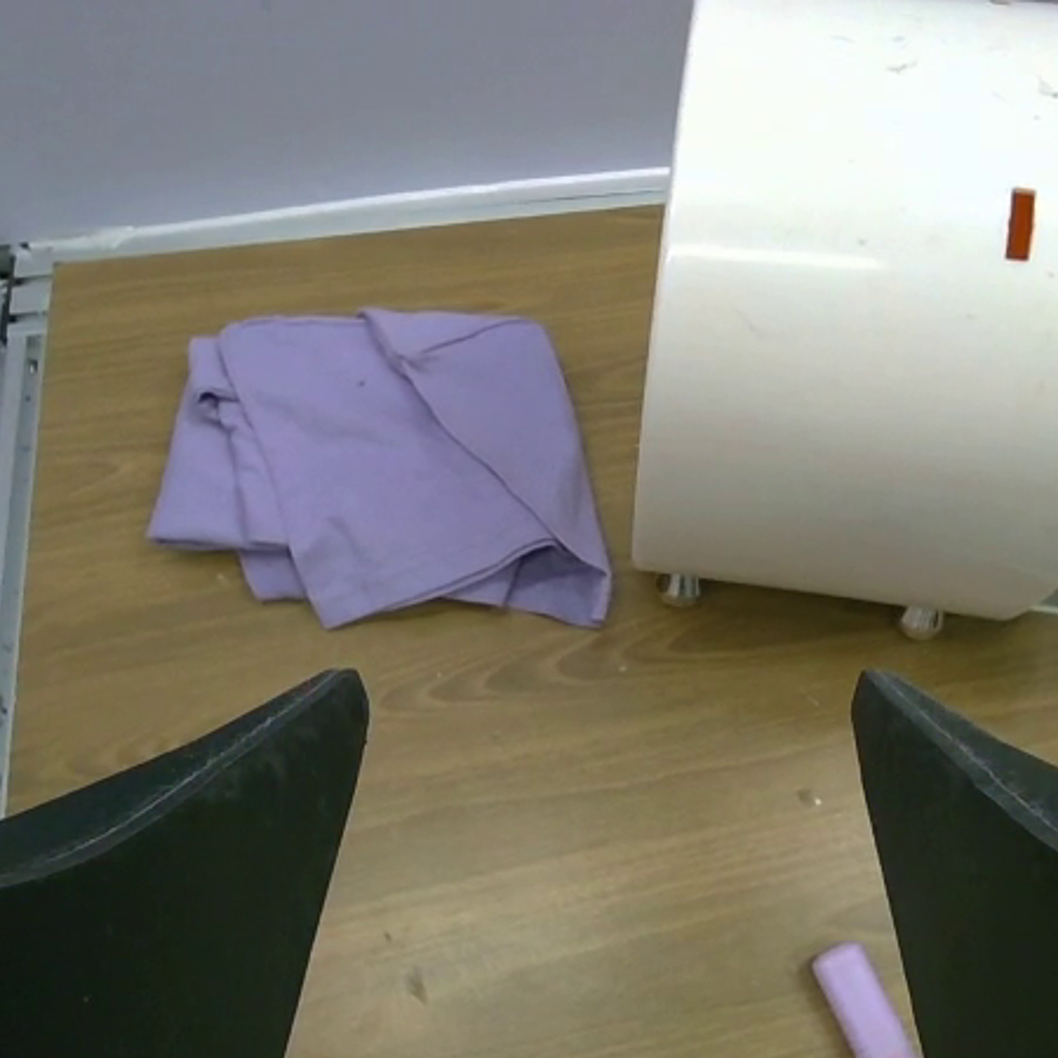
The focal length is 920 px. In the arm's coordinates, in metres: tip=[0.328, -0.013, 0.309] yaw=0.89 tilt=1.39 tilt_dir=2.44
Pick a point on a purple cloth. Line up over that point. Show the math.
Purple cloth: at (386, 459)
Where the gripper would land: (587, 943)
Gap right in the picture ≈ -0.109 m
Gap up in the picture ≈ 0.225 m
Picture right, in the arm's axes = (cos(yaw), sin(yaw)) = (cos(0.89), sin(0.89)) = (0.629, 0.777)
Picture up, in the arm's axes = (-sin(yaw), cos(yaw)) = (-0.777, 0.629)
Move = gap right × picture right + gap up × picture up = -0.109 × (0.629, 0.777) + 0.225 × (-0.777, 0.629) = (-0.243, 0.057) m
New position = tip + move = (0.328, -0.013) + (-0.243, 0.057) = (0.085, 0.044) m
Length of the move = √((-0.243)² + 0.057²) = 0.250 m
Already lined up (within 0.02 m)? 0.250 ≥ 0.02, so no
